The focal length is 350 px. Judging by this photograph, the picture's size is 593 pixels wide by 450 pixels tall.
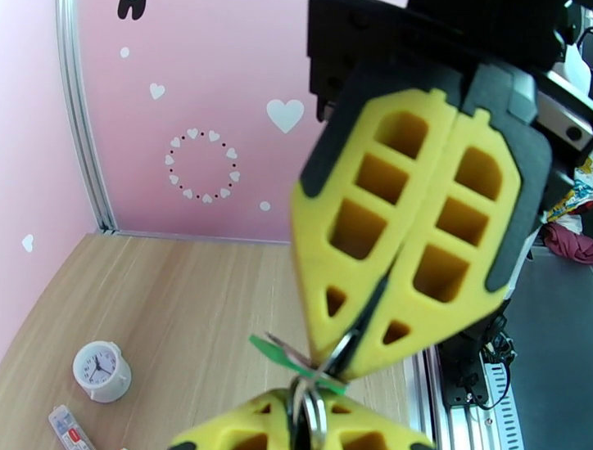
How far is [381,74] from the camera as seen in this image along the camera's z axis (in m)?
0.07

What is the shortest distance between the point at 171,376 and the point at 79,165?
557mm

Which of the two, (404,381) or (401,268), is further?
(404,381)

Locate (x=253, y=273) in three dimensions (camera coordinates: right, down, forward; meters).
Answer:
(-0.078, 0.088, 0.617)

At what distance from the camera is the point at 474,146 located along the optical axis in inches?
2.61

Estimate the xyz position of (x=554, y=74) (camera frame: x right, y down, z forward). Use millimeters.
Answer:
(80, -48, 73)

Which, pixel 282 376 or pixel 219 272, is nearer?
pixel 282 376

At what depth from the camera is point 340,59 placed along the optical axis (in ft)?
0.31

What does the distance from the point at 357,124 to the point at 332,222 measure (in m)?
0.02

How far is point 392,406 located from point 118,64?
2.586 ft

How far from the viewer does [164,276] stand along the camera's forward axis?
0.61m

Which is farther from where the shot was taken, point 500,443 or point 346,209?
point 500,443

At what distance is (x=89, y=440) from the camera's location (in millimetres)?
320

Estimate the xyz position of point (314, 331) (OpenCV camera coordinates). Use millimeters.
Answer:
(3, 21, 66)

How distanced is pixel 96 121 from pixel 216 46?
1.117ft

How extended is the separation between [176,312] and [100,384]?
0.20 m

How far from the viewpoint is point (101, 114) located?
64.8 centimetres

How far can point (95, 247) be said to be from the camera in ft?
2.23

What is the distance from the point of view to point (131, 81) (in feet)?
1.98

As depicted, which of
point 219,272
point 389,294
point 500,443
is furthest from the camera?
point 219,272

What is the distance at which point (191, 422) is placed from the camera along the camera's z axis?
14.73 inches

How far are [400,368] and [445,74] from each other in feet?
1.50

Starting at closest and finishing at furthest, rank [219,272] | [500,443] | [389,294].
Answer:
1. [389,294]
2. [500,443]
3. [219,272]
